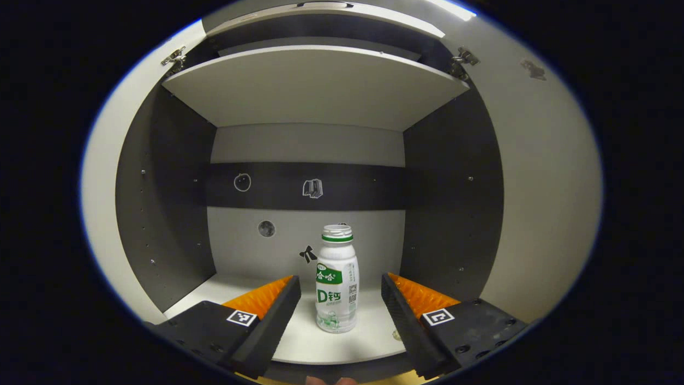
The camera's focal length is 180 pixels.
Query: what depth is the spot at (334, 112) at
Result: Around 355 mm.
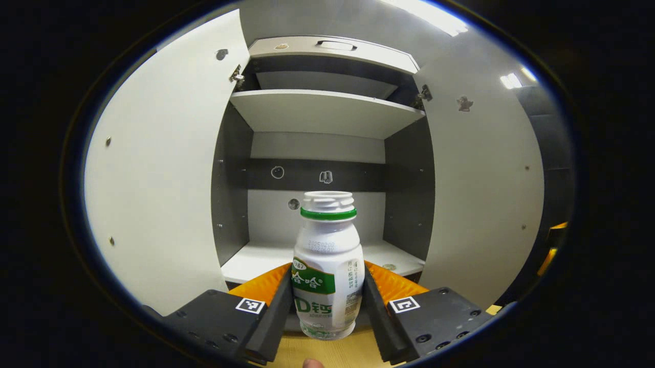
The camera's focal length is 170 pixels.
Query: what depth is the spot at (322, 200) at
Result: Around 101 mm.
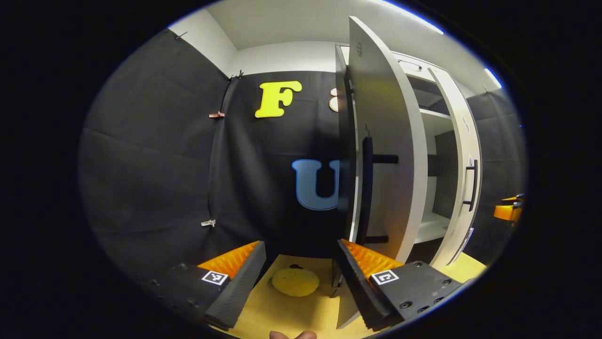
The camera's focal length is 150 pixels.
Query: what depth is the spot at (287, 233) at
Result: Around 810 mm.
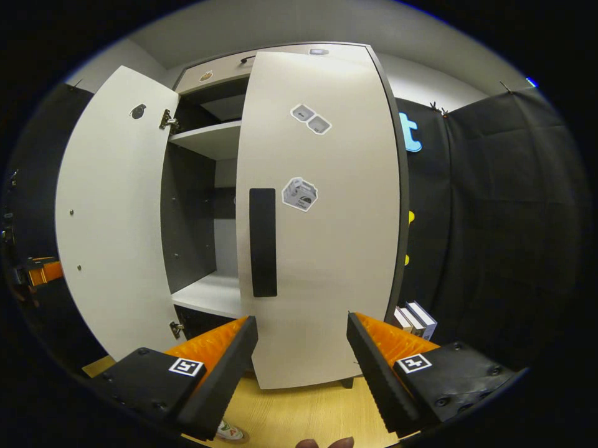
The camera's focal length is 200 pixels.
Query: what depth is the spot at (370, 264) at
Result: Around 301 mm.
